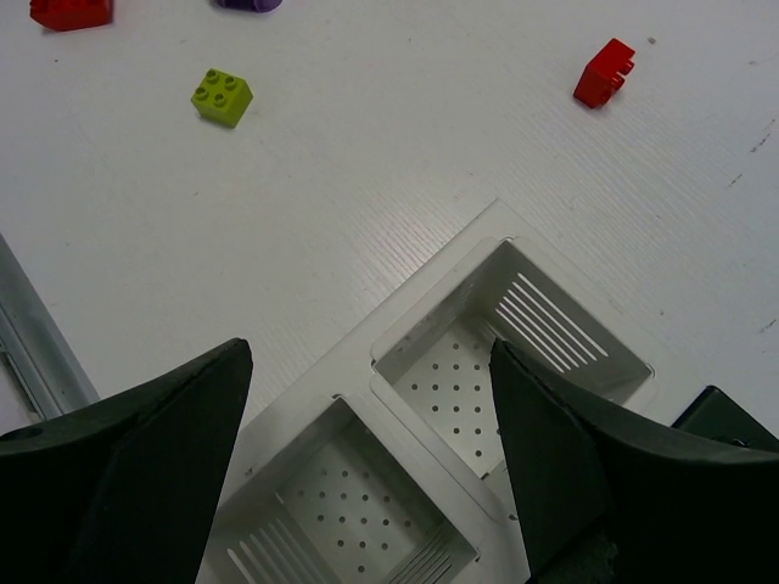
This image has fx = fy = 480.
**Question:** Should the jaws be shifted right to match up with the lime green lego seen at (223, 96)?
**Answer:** no

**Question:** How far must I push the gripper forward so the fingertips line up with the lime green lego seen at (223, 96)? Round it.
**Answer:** Approximately 26 cm.

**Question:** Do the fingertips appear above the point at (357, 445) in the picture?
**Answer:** Yes.

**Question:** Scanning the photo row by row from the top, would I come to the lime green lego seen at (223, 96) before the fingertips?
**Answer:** Yes.

